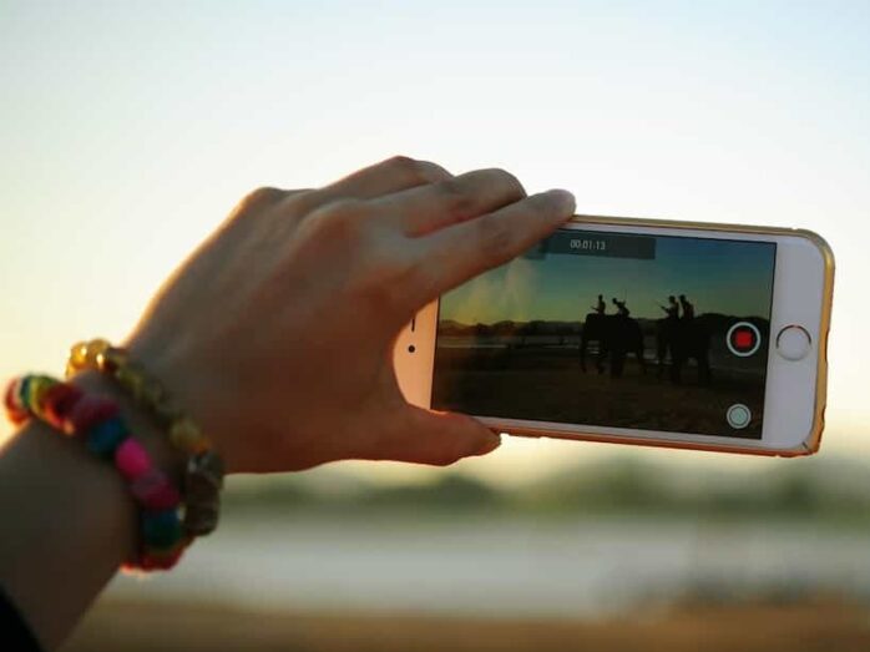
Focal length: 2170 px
Q: how wide the smartphone is in cm?
A: 8
Q: What's your best estimate of how long the smartphone is in cm?
A: 15
Q: Find the distance between the smartphone and the camera. Measure in cm.
A: 76
